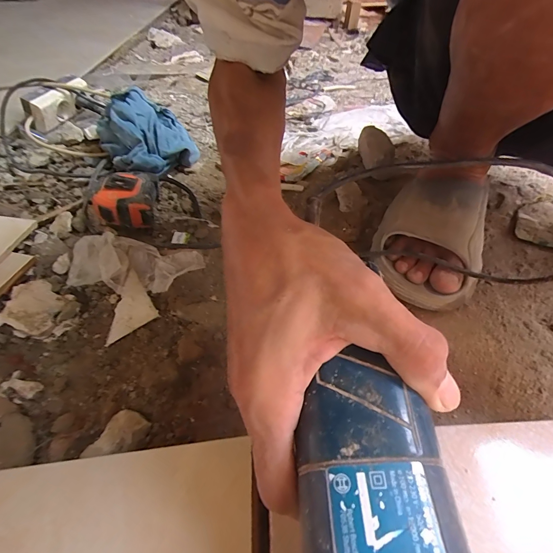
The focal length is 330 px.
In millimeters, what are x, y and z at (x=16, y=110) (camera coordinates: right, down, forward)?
(-499, -319, 628)

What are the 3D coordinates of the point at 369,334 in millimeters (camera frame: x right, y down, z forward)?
(40, 25, 142)

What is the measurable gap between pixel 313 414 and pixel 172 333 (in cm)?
24.7

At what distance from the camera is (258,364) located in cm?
14.2

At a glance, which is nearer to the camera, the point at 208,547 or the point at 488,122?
the point at 208,547

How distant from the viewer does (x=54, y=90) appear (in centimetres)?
66.5

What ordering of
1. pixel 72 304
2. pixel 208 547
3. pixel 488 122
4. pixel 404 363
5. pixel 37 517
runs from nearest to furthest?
pixel 404 363 < pixel 208 547 < pixel 37 517 < pixel 488 122 < pixel 72 304

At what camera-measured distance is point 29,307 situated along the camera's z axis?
347 millimetres

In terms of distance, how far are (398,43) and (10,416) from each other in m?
0.544

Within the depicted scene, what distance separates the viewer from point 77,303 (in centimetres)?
35.8

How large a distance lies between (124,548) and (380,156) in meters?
0.562

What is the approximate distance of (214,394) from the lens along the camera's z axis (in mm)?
312

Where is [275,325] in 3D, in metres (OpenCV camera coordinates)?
(-0.001, 0.022, 0.145)

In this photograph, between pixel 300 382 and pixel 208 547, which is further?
pixel 208 547

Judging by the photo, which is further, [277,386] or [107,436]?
[107,436]

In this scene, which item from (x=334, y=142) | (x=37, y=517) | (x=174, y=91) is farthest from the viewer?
(x=174, y=91)

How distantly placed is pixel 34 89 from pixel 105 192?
15.90 inches

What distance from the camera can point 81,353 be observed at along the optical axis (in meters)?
0.336

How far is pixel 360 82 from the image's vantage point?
2.836 ft

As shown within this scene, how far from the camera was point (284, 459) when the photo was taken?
0.142m

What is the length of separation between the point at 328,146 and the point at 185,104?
41.3cm

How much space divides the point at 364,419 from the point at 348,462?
0.057 feet

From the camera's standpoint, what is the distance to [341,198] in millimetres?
501
